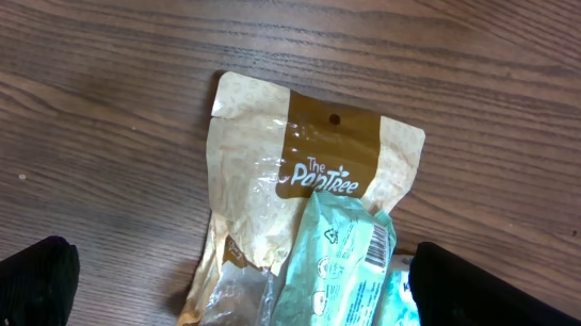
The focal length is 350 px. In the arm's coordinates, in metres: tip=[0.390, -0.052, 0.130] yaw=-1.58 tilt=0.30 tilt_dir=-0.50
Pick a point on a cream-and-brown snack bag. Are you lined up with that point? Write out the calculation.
Cream-and-brown snack bag: at (295, 144)
Going straight down, the gripper lands at: (212, 159)
Offset right in the image ~ 0.048 m
Offset up in the image ~ 0.008 m
Image right, in the arm's axes = (cos(yaw), sin(yaw)) = (cos(-1.58), sin(-1.58)) = (-0.009, -1.000)
Image up, in the arm's axes = (-sin(yaw), cos(yaw)) = (1.000, -0.009)
Move = offset right * image right + offset up * image up = 0.048 * (-0.009, -1.000) + 0.008 * (1.000, -0.009) = (0.008, -0.048) m
Goal = tip + move = (0.390, -0.052) + (0.008, -0.048) = (0.398, -0.100) m
Length of the move = sqrt(0.008**2 + (-0.048)**2) = 0.049 m
Lined up (within 0.02 m)? 0.049 >= 0.02, so no
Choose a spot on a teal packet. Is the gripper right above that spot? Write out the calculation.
Teal packet: at (344, 244)
Going straight down, the gripper lands at: (212, 159)
Offset right in the image ~ 0.075 m
Offset up in the image ~ -0.048 m
Image right, in the arm's axes = (cos(yaw), sin(yaw)) = (cos(-1.58), sin(-1.58)) = (-0.009, -1.000)
Image up, in the arm's axes = (-sin(yaw), cos(yaw)) = (1.000, -0.009)
Move = offset right * image right + offset up * image up = 0.075 * (-0.009, -1.000) + (-0.048) * (1.000, -0.009) = (-0.049, -0.075) m
Goal = tip + move = (0.390, -0.052) + (-0.049, -0.075) = (0.341, -0.127) m
Length of the move = sqrt((-0.049)**2 + (-0.075)**2) = 0.090 m
Lined up (within 0.02 m)? 0.090 >= 0.02, so no
